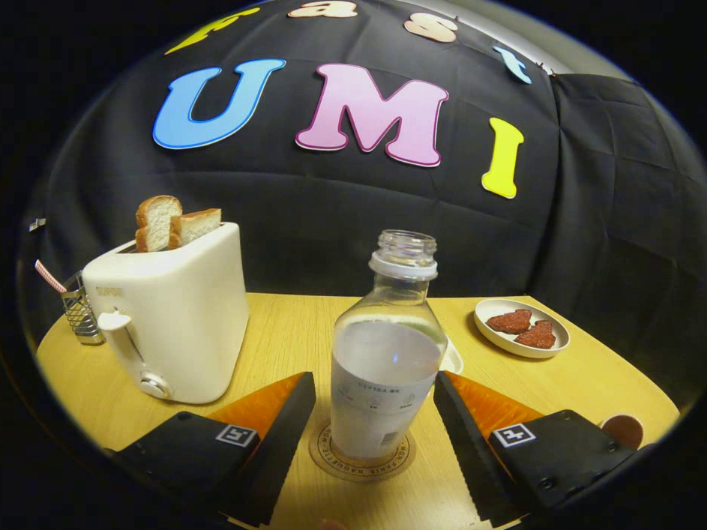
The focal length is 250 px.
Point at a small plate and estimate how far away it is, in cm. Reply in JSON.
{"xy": [516, 347], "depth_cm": 32.0}
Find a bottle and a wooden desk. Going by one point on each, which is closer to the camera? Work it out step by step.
Bottle: at (385, 360), depth ≈ 10.0 cm
Wooden desk: at (292, 330), depth ≈ 32.5 cm
Depths: 10.0 < 32.5
Closer to the camera: bottle
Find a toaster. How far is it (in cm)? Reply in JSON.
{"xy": [175, 322], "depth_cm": 12.5}
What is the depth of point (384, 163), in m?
0.479
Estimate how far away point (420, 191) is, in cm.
53.6
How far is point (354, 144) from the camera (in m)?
0.439
